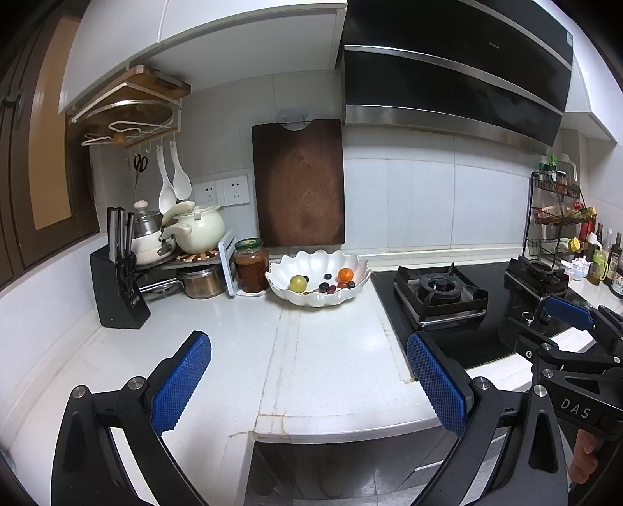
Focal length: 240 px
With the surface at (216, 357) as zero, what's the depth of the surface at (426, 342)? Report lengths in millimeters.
-338mm
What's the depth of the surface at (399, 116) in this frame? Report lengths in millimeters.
521mm
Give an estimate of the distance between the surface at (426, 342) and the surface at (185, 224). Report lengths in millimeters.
603mm
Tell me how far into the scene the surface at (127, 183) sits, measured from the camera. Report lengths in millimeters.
633mm
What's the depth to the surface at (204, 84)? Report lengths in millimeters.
528mm
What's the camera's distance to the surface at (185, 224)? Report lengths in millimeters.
552mm
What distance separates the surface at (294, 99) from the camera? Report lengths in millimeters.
600mm
